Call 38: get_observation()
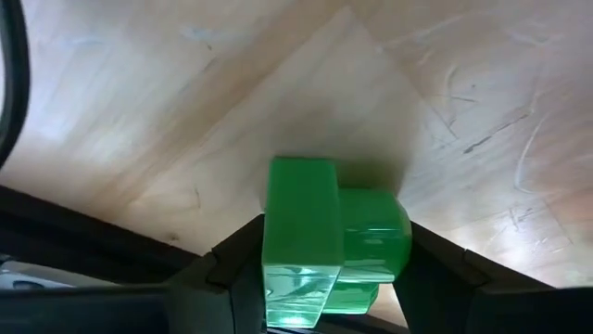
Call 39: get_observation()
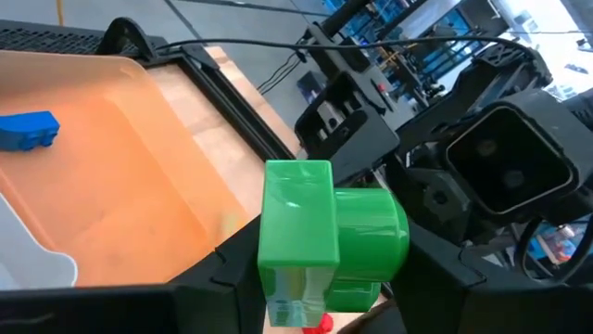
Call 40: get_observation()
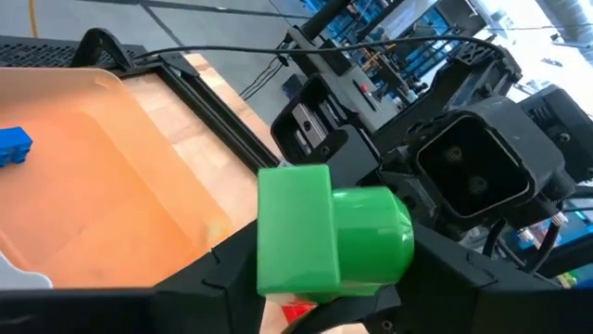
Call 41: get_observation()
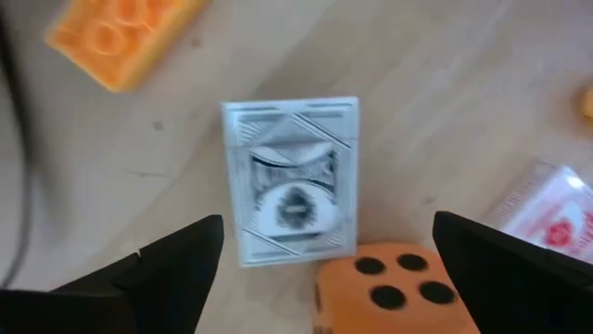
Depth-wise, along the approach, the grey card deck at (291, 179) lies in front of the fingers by 44 mm.
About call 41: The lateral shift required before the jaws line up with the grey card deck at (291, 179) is 14 mm to the left.
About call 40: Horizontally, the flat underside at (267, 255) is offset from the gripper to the left.
